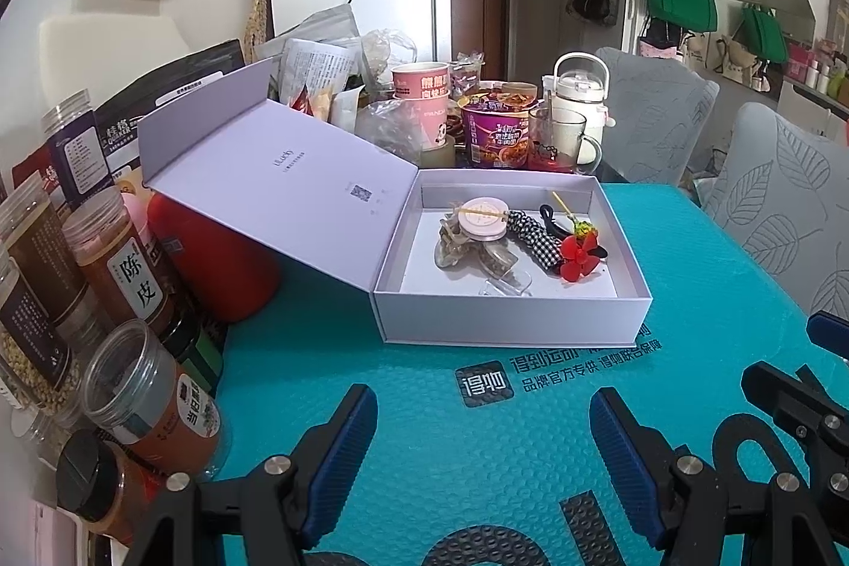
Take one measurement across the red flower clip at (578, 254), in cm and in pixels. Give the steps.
Physical span ≈ 3.7 cm
Edges: (577, 239), (581, 276)
Span in pixels = √((581 - 577)² + (276 - 239)²) = 37 px
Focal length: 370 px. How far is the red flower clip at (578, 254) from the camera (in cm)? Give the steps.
Depth = focal length × physical span / span in pixels = 370 × 3.7 / 37 = 37.0 cm
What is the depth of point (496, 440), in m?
0.243
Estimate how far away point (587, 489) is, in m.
0.213
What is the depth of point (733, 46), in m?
1.491
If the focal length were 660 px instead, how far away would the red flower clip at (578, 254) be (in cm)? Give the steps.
Depth = focal length × physical span / span in pixels = 660 × 3.7 / 37 = 66.0 cm
